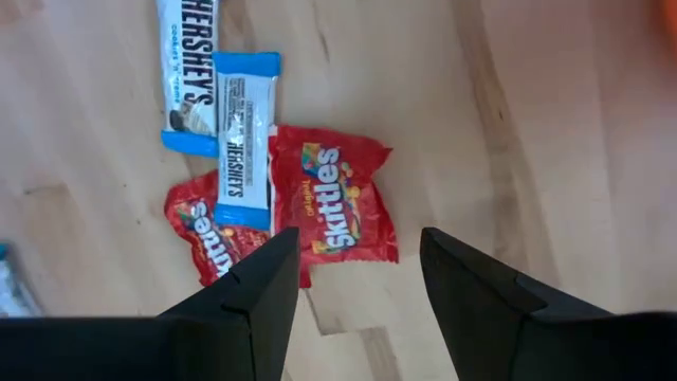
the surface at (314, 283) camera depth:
0.213 m.
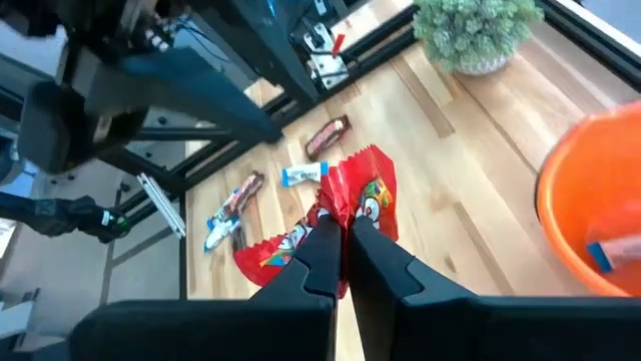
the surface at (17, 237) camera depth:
3.383 m.
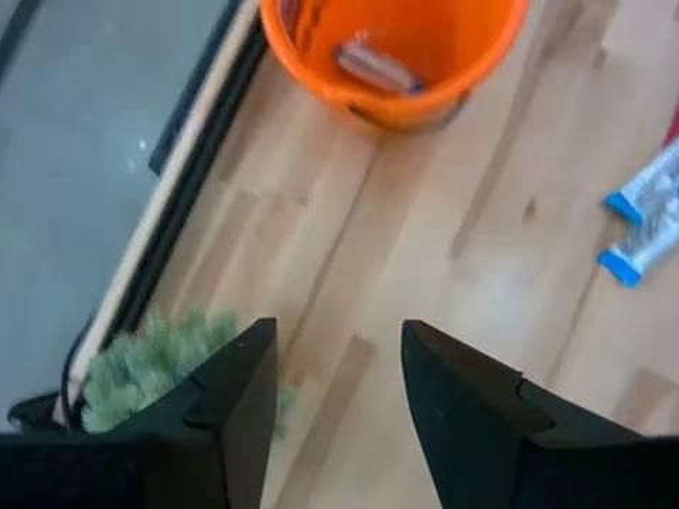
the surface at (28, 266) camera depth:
1.279 m.
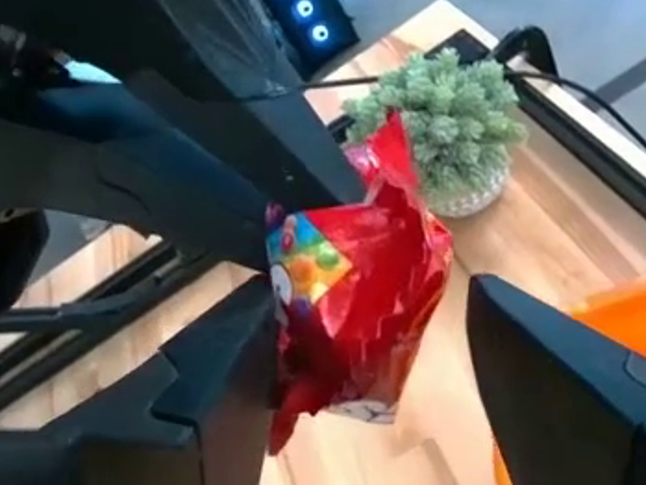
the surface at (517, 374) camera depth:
0.085 m.
